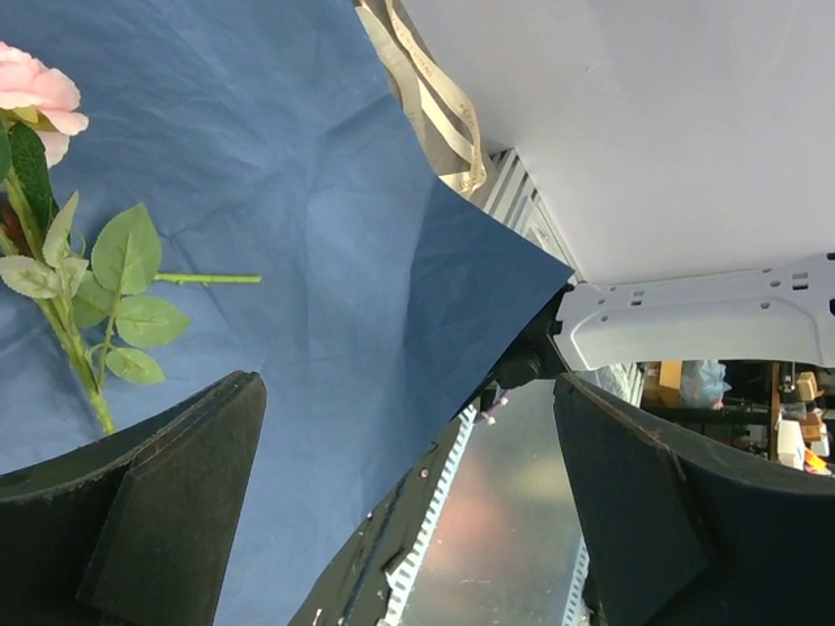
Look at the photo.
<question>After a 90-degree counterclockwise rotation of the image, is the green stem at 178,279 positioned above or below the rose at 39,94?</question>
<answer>Above</answer>
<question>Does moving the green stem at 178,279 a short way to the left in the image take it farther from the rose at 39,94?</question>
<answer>No</answer>
